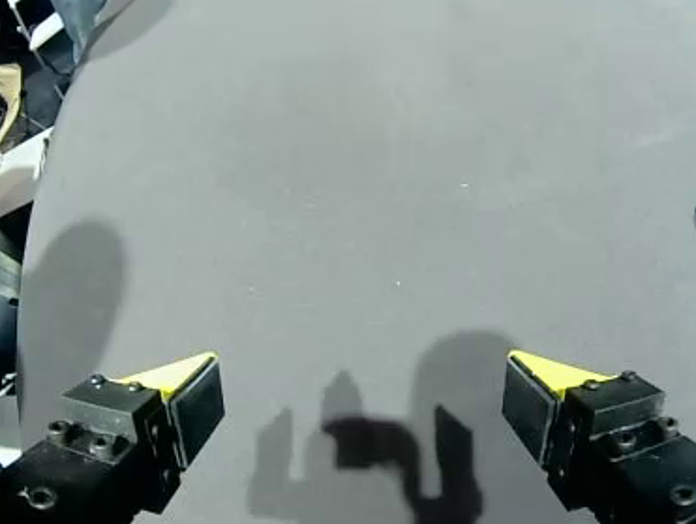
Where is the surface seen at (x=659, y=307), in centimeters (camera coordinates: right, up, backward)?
(21.9, -3.9, -21.8)

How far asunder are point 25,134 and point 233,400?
207.5 cm

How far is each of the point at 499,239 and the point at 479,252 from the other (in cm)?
1.8

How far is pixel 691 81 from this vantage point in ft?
0.936

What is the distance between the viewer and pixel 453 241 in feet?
0.859

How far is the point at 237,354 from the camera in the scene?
9.91 inches

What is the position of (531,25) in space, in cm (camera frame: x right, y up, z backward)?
(19.7, 24.9, -33.7)

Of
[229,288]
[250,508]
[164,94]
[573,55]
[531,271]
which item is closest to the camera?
[250,508]

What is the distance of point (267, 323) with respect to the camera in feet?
0.843

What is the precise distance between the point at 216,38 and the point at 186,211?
0.763 ft

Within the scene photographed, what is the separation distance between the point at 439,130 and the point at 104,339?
0.314 meters

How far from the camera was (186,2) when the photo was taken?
1.441ft

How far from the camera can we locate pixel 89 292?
0.284 metres

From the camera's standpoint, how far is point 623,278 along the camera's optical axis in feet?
0.760

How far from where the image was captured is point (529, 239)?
0.832 feet

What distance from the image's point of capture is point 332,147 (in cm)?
30.4

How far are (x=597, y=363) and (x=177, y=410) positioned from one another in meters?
0.240

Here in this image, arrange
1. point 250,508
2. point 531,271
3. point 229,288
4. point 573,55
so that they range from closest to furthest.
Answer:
point 250,508
point 531,271
point 229,288
point 573,55

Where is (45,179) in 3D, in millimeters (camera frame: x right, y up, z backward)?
(-340, 81, -345)

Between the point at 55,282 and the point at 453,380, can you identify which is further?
the point at 55,282

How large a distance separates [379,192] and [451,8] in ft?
0.828

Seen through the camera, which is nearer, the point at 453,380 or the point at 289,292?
the point at 453,380

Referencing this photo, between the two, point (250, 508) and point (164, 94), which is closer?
point (250, 508)
